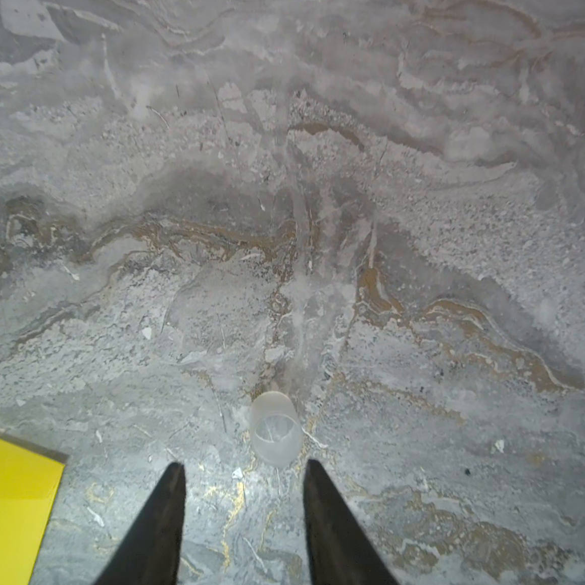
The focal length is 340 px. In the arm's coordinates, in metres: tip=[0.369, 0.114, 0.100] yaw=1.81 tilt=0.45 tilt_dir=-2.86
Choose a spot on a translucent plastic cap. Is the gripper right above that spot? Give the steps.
Translucent plastic cap: pixel (275, 435)
Spot straight below the gripper: (243, 384)
Offset right in the picture ≈ 0.017 m
Offset up in the picture ≈ -0.026 m
Picture right, in the arm's axes = (cos(yaw), sin(yaw)) = (cos(1.81), sin(1.81)) = (-0.237, 0.972)
Picture up, in the arm's axes = (-sin(yaw), cos(yaw)) = (-0.972, -0.237)
Move = offset right × picture right + offset up × picture up = 0.017 × (-0.237, 0.972) + (-0.026) × (-0.972, -0.237) = (0.021, 0.023) m
Target = tip + move = (0.369, 0.114) + (0.021, 0.023) = (0.390, 0.137) m
Distance to move = √(0.021² + 0.023²) = 0.031 m
Lined up (within 0.02 m)? 0.031 ≥ 0.02, so no
